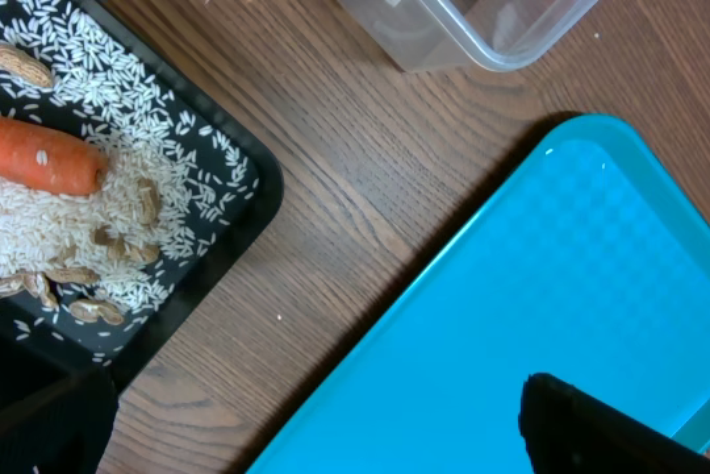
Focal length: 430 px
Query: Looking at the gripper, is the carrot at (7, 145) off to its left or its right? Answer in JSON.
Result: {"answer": "left"}
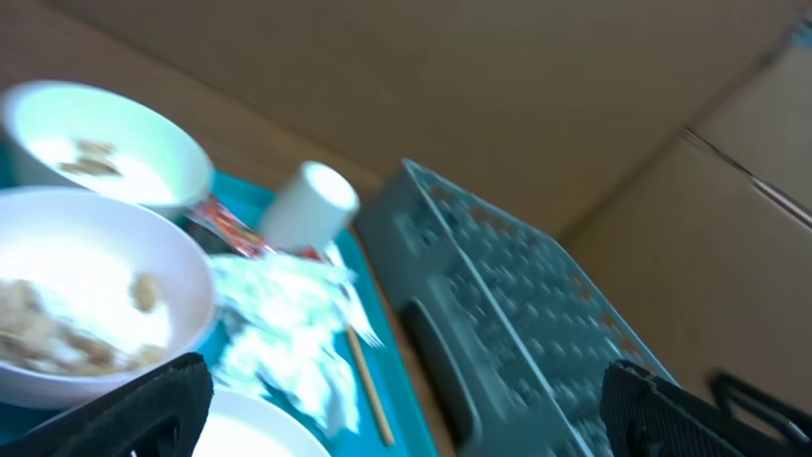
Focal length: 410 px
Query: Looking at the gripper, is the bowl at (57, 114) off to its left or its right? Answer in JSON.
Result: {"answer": "left"}
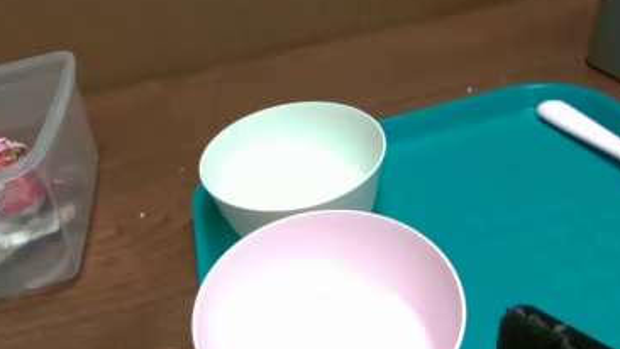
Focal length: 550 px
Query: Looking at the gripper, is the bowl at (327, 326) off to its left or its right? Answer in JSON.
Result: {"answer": "right"}
